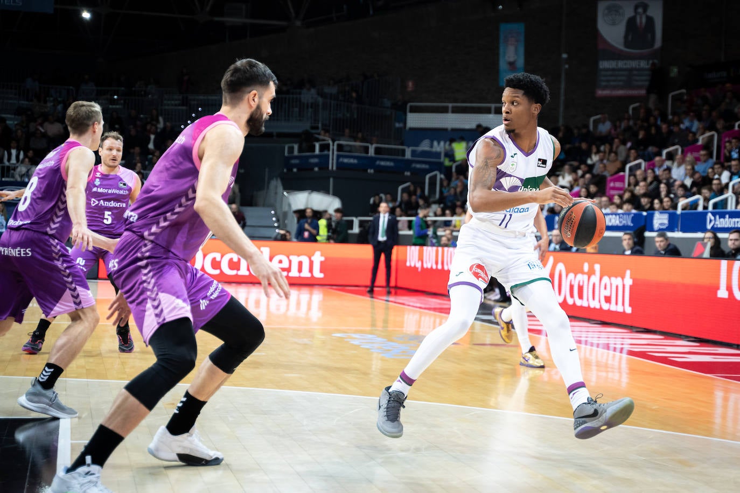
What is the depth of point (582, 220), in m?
4.742
